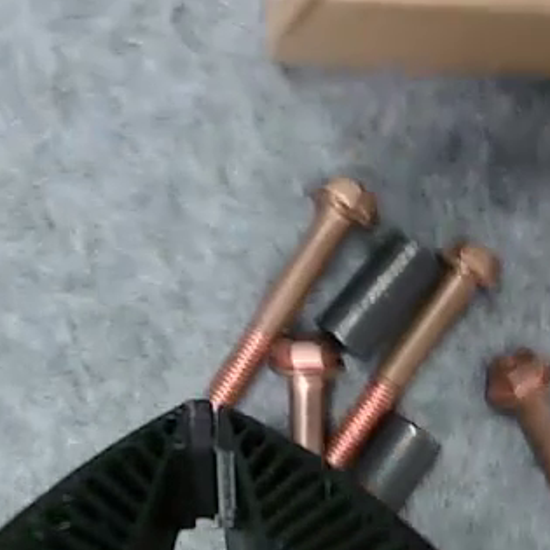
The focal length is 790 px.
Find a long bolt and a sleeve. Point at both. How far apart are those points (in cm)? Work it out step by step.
Long bolt: pixel (294, 292), depth ≈ 21.1 cm
Sleeve: pixel (376, 290), depth ≈ 20.9 cm
Offset across the image ≈ 2.2 cm
Depth offset = 21.1 − 20.9 = 0.2 cm
Straight-line distance = √(offset across the image² + depth offset²) = √(2.2² + 0.2²) = 2.2 cm
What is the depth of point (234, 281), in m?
0.216
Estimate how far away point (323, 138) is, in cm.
21.5
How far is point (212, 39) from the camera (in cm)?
20.8
